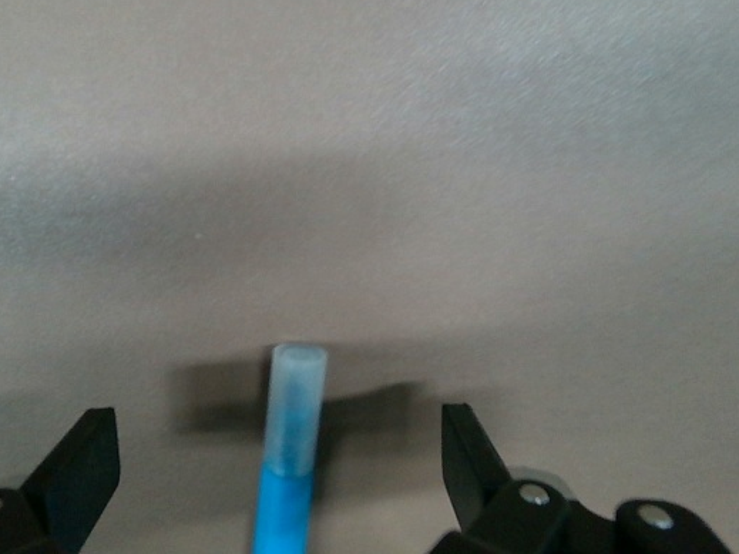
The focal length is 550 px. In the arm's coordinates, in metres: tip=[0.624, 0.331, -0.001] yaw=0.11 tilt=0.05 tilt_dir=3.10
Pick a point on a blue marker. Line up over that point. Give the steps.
Blue marker: at (299, 365)
Going straight down, the gripper lands at: (280, 415)
Gap right in the picture ≈ 0.007 m
Gap up in the picture ≈ 0.015 m
Picture right, in the arm's axes = (cos(yaw), sin(yaw)) = (cos(0.11), sin(0.11)) = (0.994, 0.110)
Picture up, in the arm's axes = (-sin(yaw), cos(yaw)) = (-0.110, 0.994)
Move = gap right × picture right + gap up × picture up = 0.007 × (0.994, 0.110) + 0.015 × (-0.110, 0.994) = (0.005, 0.016) m
Goal = tip + move = (0.624, 0.331) + (0.005, 0.016) = (0.629, 0.347) m
Distance to move = √(0.005² + 0.016²) = 0.017 m
Lined up before moving (within 0.02 m)? 0.017 < 0.02, so yes
